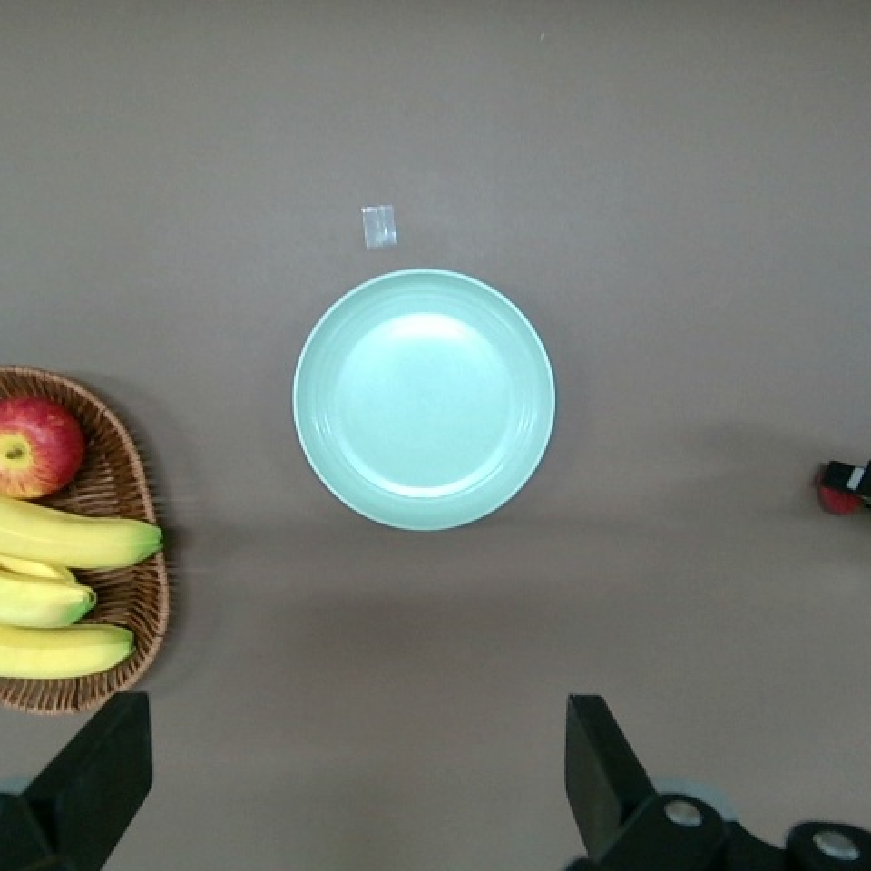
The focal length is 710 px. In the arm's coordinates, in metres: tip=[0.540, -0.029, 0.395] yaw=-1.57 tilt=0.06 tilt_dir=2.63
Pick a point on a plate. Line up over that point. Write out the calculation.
Plate: pixel (425, 398)
Where the gripper would land: (407, 451)
Offset right in the picture ≈ 0.015 m
Offset up in the picture ≈ 0.042 m
Picture right, in the arm's axes = (cos(yaw), sin(yaw)) = (cos(-1.57), sin(-1.57)) = (0.001, -1.000)
Picture up, in the arm's axes = (-sin(yaw), cos(yaw)) = (1.000, 0.001)
Move = offset right × picture right + offset up × picture up = 0.015 × (0.001, -1.000) + 0.042 × (1.000, 0.001) = (0.042, -0.015) m
Target = tip + move = (0.540, -0.029) + (0.042, -0.015) = (0.582, -0.044) m
Length of the move = √(0.042² + (-0.015)²) = 0.045 m
Lined up already (within 0.02 m)? 0.045 ≥ 0.02, so no
